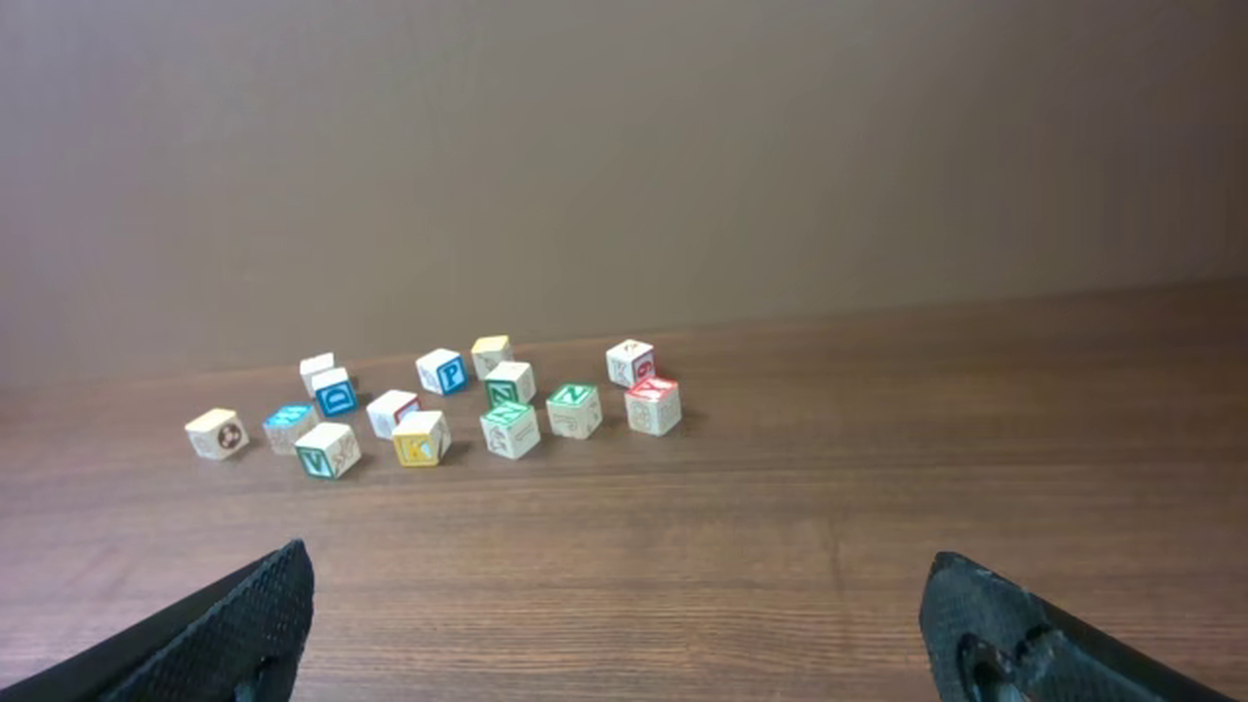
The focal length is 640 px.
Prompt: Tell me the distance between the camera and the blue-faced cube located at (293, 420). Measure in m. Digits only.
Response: 0.509

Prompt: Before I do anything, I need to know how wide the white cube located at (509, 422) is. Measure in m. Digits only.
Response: 0.040

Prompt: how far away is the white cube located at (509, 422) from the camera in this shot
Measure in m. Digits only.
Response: 0.458

